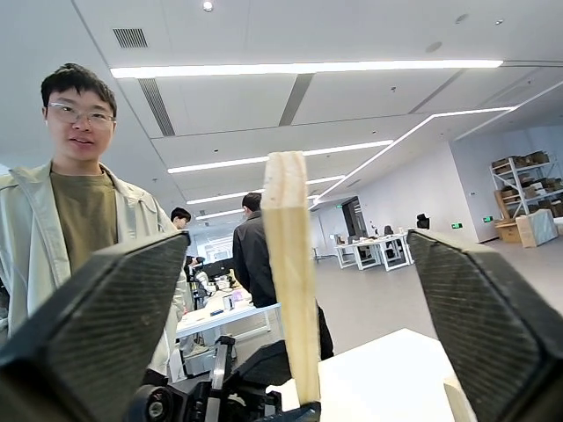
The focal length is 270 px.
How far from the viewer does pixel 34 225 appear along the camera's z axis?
64.6 centimetres

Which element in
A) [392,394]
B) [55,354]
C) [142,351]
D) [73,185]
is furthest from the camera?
[73,185]

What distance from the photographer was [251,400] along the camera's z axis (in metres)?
0.190

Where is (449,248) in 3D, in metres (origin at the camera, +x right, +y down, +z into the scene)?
(0.043, 0.007, 0.073)

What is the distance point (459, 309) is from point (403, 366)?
2.256ft

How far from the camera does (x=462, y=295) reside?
6.8 centimetres

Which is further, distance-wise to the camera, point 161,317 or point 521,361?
point 161,317

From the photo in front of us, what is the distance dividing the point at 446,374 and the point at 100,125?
3.473 feet

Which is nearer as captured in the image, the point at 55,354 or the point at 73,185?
the point at 55,354

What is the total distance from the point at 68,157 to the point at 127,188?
6.34 inches

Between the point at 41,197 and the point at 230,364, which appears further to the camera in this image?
the point at 41,197

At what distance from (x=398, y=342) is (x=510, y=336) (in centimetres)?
83.9

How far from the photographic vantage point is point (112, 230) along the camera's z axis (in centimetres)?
77.3

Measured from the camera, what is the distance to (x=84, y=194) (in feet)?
2.453

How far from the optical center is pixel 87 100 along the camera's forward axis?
0.716 metres

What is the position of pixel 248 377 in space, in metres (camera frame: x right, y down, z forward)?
(-0.032, 0.112, 0.194)

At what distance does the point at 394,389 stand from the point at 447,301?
23.95 inches

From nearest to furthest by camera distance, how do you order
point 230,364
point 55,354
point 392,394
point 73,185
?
point 55,354 → point 230,364 → point 392,394 → point 73,185

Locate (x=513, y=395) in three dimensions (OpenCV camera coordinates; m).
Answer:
(0.044, 0.034, 0.052)

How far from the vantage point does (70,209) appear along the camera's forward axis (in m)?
0.720

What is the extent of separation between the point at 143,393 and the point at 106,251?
0.174 m

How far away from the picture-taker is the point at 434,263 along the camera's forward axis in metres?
0.080

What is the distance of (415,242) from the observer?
0.295 feet
